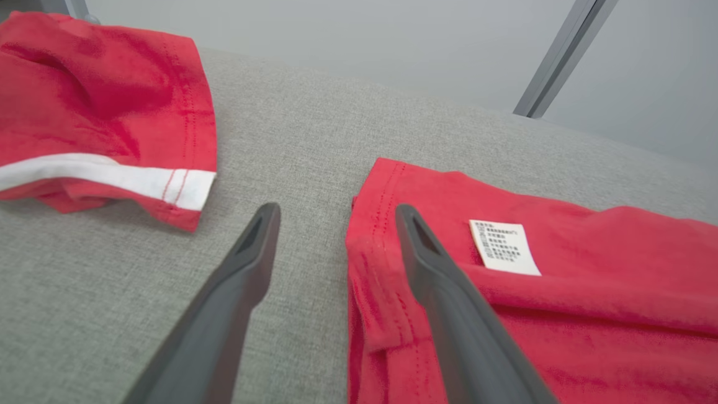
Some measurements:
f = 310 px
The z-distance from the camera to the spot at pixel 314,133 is 229 mm.
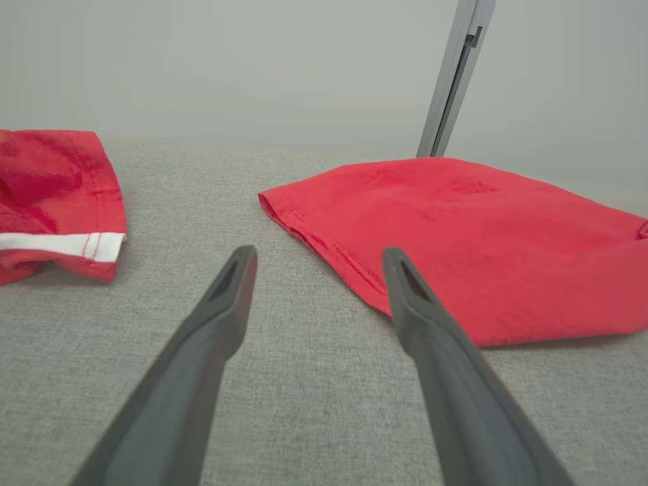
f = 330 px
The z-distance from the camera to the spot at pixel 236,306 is 82 mm.
